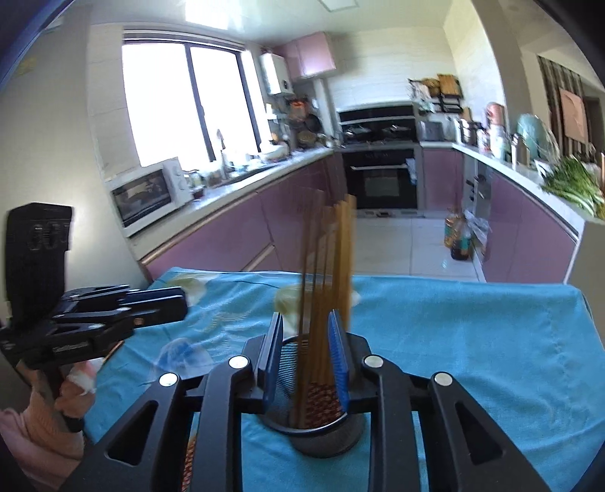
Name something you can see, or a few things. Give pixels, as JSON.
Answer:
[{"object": "cup", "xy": [321, 424]}]

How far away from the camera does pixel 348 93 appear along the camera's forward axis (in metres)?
2.209

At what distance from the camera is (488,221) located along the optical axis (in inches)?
42.59

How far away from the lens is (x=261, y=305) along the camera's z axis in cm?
37.7

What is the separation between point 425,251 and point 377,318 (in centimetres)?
165.1

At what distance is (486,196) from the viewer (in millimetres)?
1165

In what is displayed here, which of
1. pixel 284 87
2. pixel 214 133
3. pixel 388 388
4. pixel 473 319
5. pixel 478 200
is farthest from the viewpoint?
pixel 284 87

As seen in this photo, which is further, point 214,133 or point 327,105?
point 327,105

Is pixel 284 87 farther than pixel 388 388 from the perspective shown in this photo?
Yes

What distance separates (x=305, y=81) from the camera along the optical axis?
7.281ft

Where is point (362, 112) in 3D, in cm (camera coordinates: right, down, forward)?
(65.9, -169.3, 219.3)

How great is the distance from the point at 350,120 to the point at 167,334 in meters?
2.734

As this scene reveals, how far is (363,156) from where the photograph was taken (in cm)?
211.9

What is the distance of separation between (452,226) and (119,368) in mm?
1959

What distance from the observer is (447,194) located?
194.3 cm

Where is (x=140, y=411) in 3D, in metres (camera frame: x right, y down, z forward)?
(-0.049, 0.045, 0.046)

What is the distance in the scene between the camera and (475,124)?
1235mm

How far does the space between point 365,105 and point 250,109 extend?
1271 mm
